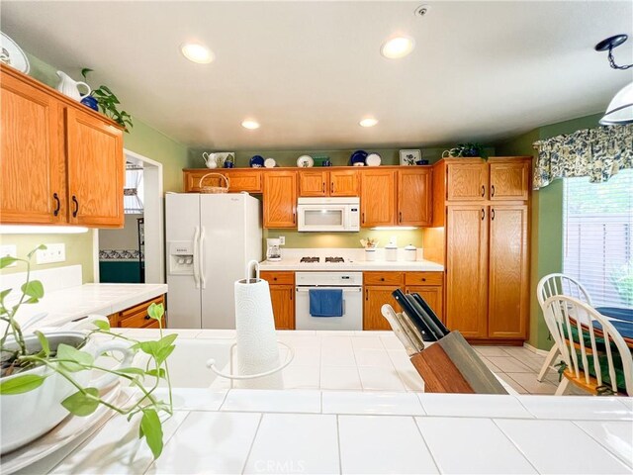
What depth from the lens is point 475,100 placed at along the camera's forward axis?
83.7 inches

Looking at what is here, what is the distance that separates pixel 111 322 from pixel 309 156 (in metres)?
2.63

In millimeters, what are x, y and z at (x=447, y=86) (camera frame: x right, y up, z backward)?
(986, 1135, -1914)

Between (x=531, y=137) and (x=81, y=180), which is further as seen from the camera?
(x=531, y=137)

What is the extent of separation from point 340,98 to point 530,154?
2271 millimetres

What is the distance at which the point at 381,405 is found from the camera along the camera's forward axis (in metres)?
0.53

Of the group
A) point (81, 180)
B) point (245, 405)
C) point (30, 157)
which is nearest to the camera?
point (245, 405)

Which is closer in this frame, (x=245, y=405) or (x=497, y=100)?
(x=245, y=405)

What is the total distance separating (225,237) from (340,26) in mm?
2070

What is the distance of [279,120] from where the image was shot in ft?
8.12

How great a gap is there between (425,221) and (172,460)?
126 inches

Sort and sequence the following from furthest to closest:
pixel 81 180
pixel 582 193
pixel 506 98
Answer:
pixel 582 193
pixel 506 98
pixel 81 180

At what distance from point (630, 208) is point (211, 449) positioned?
3543mm

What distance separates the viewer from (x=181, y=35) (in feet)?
4.59

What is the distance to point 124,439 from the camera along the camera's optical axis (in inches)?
17.2

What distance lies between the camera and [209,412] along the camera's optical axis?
0.51 metres

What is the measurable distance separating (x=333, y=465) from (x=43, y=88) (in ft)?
6.68

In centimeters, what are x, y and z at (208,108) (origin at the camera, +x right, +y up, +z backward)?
(-95, 113, -223)

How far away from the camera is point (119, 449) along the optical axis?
0.42 meters

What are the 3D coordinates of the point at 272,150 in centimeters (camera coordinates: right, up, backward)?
(-59, 117, -344)

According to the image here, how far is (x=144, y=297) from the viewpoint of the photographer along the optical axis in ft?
5.68

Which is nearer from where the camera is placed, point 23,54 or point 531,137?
point 23,54

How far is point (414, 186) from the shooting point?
10.3ft
